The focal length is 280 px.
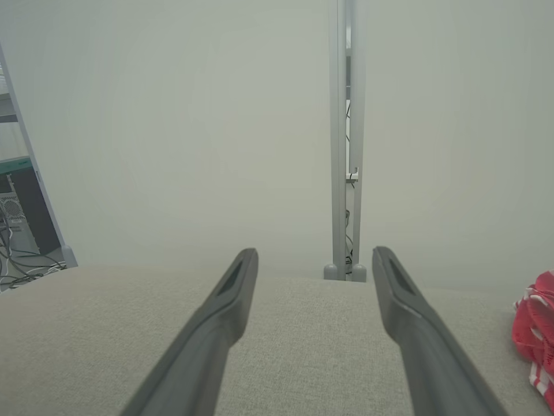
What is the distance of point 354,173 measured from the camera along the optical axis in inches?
26.69

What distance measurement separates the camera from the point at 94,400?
0.851ft

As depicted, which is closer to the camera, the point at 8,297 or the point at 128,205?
the point at 8,297

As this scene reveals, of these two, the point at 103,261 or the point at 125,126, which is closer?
the point at 125,126

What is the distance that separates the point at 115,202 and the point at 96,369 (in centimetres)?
72.6

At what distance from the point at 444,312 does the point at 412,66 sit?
1.618 ft

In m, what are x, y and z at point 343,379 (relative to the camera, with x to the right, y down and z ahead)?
(0.062, 0.161, 0.249)

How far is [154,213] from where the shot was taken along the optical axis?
0.896 metres

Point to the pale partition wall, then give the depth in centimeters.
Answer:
(173, 144), 80.8 centimeters

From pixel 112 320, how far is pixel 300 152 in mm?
506

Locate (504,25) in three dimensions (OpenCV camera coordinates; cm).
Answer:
(42.1, -34.2, 49.5)

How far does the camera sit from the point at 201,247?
2.880 feet

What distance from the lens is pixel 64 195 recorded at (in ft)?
3.240

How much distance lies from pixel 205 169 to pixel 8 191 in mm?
1173

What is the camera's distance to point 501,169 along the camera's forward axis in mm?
558

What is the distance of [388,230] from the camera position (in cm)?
68.5

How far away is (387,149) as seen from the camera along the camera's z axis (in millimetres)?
637

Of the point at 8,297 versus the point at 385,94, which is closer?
the point at 8,297
